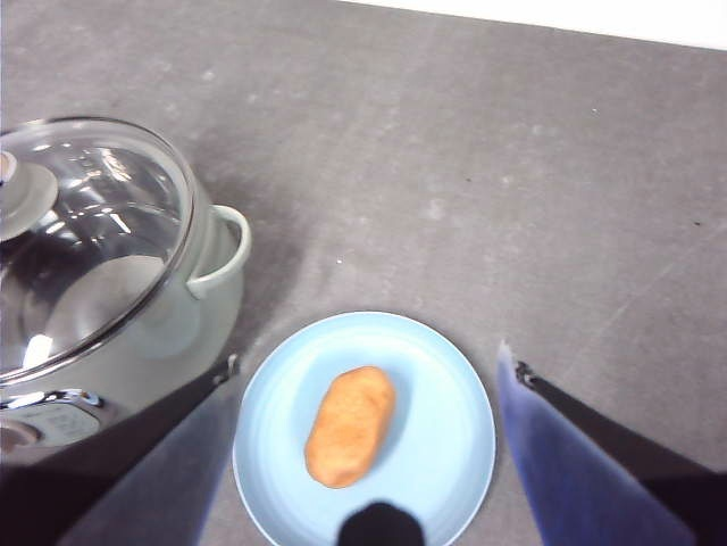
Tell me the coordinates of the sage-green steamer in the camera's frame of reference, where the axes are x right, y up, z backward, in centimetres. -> -12.5, -2.1, -37.9
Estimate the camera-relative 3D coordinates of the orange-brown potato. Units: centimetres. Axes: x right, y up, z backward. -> -1.6, -10.7, -35.9
